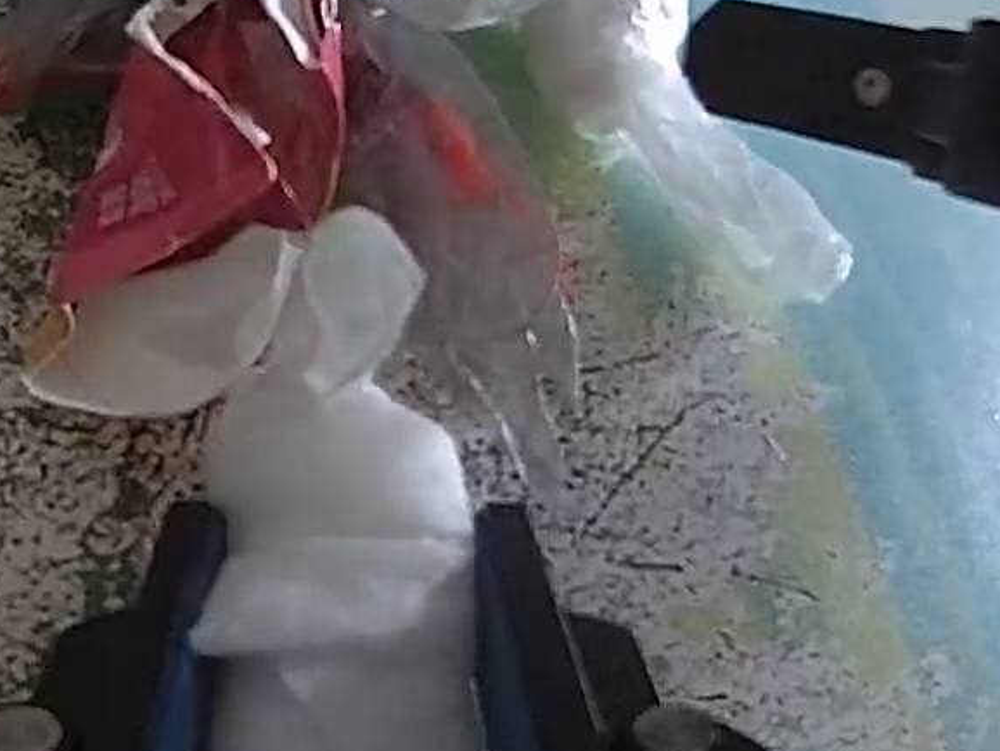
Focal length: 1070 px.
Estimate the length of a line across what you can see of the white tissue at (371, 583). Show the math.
Physical size ≈ 2.7 cm
Opposite edges: (218, 579), (471, 586)
Apparent size = √((471 - 218)² + (586 - 579)²) = 253 px
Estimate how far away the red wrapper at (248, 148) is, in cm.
14.2
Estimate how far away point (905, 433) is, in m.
0.180
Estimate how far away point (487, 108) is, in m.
0.173
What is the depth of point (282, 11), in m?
0.145
